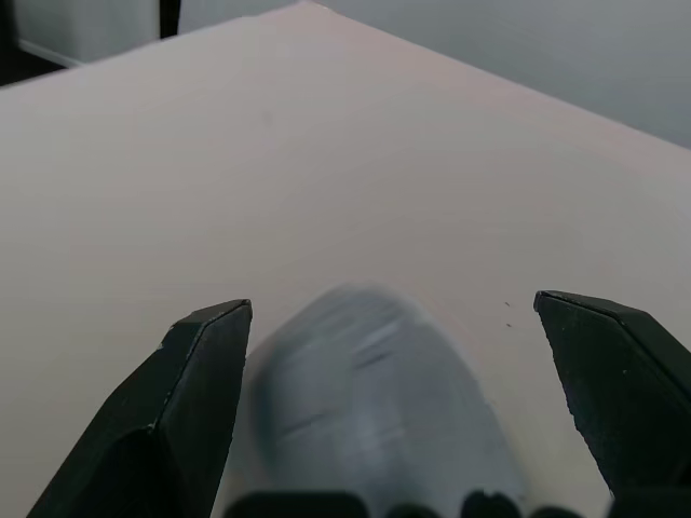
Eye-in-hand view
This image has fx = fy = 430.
Q: Find the real distance, not the image one, between the surface at x=598, y=433 and the surface at x=591, y=447.
A: 0.005 m
Q: Compute the depth of the surface at x=125, y=385 in camera coordinates.
A: 0.065 m
Q: How far apart, point to point, are the surface at x=625, y=325 and the surface at x=125, y=385?
A: 0.083 m
